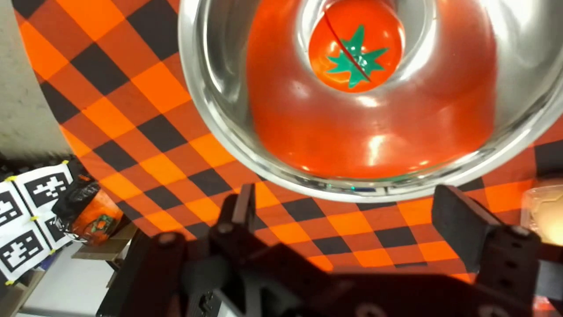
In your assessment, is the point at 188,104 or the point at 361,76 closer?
the point at 361,76

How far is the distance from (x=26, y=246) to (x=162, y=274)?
72.72 inches

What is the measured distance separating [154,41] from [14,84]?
1573 millimetres

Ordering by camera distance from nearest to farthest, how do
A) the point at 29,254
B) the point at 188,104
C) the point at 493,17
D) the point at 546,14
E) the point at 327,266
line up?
the point at 546,14
the point at 493,17
the point at 188,104
the point at 327,266
the point at 29,254

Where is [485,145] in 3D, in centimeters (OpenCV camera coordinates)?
(12.4, -0.8, 19.6)

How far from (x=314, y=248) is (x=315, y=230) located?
0.044m

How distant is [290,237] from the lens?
1.423 ft

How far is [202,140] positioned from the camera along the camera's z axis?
1.093ft

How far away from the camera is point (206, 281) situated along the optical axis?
113 millimetres

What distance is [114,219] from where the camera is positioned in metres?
1.661

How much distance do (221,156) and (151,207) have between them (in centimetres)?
16.4

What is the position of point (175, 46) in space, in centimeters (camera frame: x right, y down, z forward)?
(-8.7, -9.2, 26.3)

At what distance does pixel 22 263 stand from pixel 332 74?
183.3cm

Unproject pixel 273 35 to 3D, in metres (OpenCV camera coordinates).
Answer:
(-0.006, -0.085, 0.221)

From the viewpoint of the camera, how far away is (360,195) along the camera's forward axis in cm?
23.4

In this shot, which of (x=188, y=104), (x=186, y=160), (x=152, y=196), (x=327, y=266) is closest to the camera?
(x=188, y=104)

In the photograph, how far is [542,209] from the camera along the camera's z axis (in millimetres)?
262

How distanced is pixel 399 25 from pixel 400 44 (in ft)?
0.034

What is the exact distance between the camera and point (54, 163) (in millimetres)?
1742

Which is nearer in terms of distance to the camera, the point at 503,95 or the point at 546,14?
the point at 546,14

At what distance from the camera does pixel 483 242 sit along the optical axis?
0.408 ft

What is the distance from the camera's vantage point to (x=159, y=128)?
0.330 m
